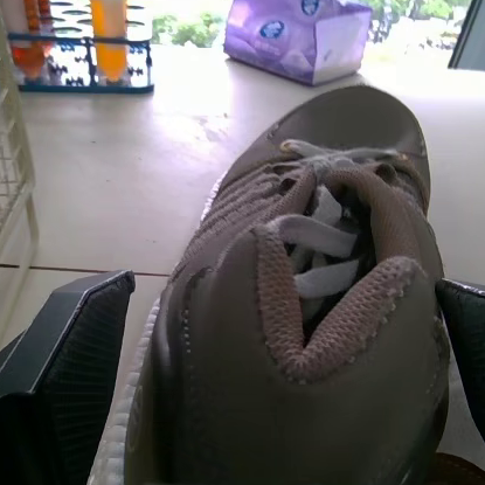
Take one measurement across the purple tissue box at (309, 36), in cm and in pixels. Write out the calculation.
True size ≈ 14.8 cm
Endpoints: (230, 16), (363, 50)
Apparent size = √((363 − 230)² + (50 − 16)²) = 137 px
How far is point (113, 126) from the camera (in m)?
0.346
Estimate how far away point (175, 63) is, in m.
0.476
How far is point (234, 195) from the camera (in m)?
0.123
